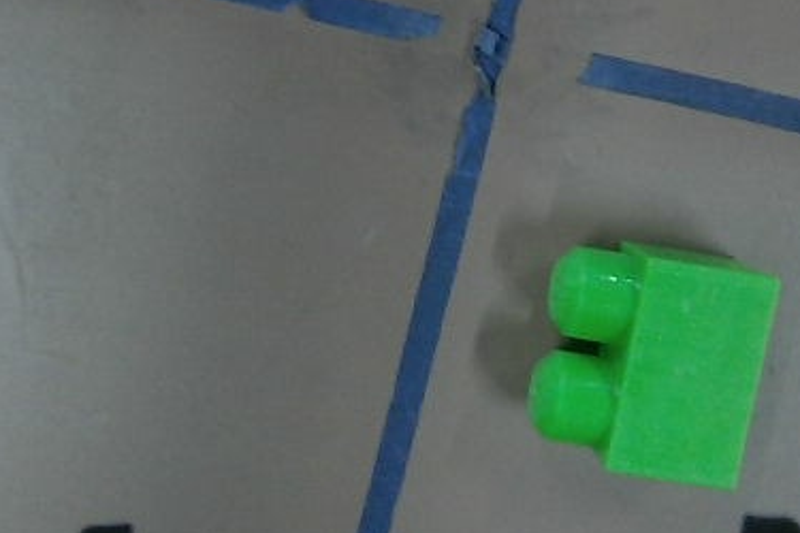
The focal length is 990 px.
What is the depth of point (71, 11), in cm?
30.0
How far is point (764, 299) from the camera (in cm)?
27.5
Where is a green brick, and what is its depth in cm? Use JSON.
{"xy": [679, 320], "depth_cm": 27.6}
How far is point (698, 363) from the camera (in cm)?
27.6
